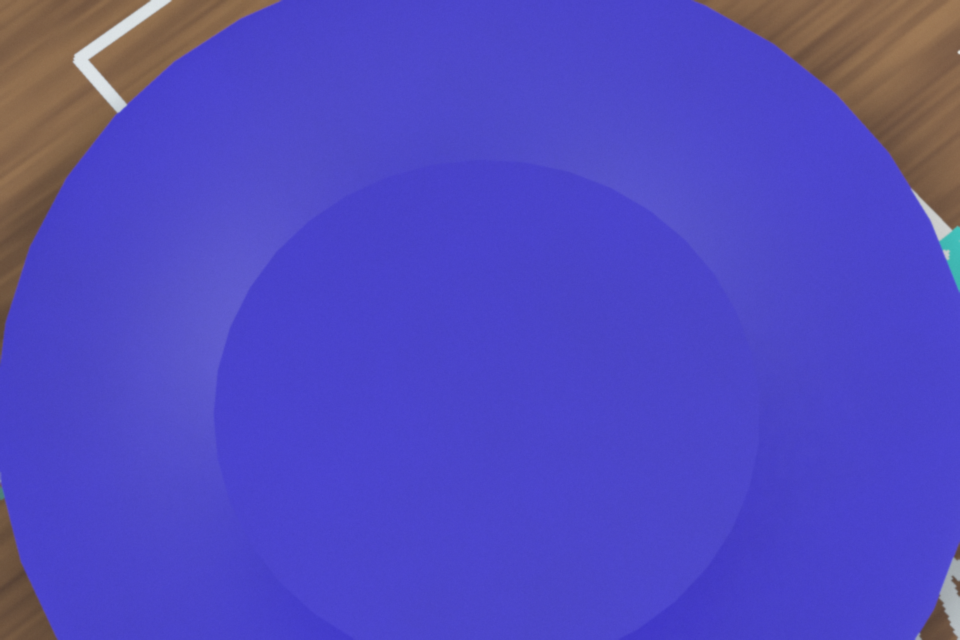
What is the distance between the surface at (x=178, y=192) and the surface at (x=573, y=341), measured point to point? 0.081 metres
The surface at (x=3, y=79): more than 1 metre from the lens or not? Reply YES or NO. NO
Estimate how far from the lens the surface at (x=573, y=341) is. 0.547 metres
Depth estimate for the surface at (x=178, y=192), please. 0.551 metres
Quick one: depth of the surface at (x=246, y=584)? 0.526 metres
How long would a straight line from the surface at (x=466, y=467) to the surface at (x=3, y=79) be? 0.124 metres
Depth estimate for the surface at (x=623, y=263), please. 0.553 metres
